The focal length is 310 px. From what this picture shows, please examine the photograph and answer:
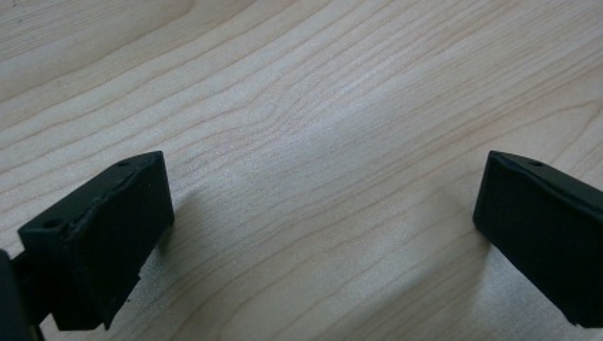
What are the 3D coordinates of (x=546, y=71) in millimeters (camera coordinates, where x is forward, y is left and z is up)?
(122, -97, 39)

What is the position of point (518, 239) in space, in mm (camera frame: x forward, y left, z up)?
(71, -50, -16)

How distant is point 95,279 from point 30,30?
124 millimetres

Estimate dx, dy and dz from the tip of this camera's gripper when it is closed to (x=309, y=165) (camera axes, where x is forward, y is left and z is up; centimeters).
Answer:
(-0.7, 0.7, 0.4)

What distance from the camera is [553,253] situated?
6.2 centimetres

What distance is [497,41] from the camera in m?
0.127

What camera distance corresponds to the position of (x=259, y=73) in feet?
0.390

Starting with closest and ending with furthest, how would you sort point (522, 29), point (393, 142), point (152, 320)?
point (152, 320), point (393, 142), point (522, 29)

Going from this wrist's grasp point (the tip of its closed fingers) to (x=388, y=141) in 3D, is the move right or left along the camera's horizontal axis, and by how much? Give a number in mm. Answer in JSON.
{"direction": "right", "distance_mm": 21}

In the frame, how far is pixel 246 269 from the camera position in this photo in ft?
0.303

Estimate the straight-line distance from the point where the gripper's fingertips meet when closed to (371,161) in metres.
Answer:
0.016

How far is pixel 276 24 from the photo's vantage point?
0.128m

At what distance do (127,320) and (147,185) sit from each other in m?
0.043

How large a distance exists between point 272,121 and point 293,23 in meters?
0.048

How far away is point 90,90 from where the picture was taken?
11.5cm

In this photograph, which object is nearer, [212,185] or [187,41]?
[212,185]

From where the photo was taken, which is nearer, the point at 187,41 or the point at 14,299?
the point at 14,299

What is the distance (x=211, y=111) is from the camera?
0.368ft

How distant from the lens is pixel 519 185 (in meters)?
0.069

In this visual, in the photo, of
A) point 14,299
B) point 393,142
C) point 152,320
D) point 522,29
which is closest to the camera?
point 14,299

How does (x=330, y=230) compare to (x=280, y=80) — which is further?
(x=280, y=80)

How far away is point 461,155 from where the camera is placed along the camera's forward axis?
107mm

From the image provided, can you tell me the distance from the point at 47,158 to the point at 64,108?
0.065ft

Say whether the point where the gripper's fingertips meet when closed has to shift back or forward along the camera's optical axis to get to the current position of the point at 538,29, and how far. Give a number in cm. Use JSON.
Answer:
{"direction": "forward", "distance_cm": 1.9}

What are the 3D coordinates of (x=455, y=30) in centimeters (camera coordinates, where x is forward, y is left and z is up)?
(12.9, -6.5, 5.9)

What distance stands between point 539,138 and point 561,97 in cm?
2.2
